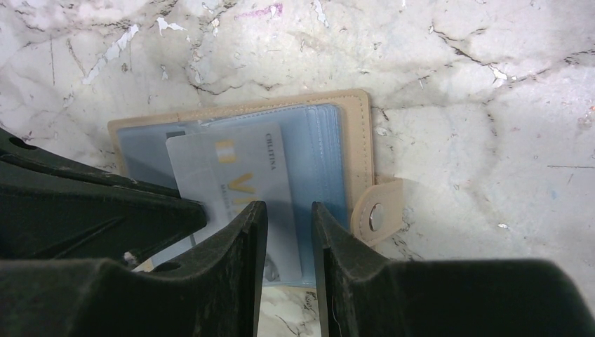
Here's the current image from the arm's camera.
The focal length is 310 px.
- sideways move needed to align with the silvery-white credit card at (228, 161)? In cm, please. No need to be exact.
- Probably 3 centimetres to the left.
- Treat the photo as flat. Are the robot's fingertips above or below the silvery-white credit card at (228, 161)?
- In the photo, the robot's fingertips are below the silvery-white credit card at (228, 161).
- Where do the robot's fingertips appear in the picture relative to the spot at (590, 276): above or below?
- In the picture, the robot's fingertips are above the spot at (590, 276).
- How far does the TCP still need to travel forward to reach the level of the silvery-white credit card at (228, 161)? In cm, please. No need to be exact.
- 2 centimetres.
